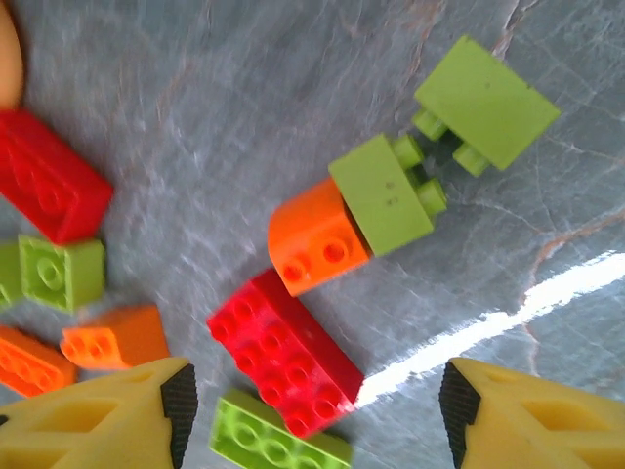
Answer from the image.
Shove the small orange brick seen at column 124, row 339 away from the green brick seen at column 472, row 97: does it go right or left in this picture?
Left.
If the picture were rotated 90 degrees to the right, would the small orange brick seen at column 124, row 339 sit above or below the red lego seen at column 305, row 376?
Above.
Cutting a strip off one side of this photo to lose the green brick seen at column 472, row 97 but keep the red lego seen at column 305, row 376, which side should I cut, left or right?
Right.
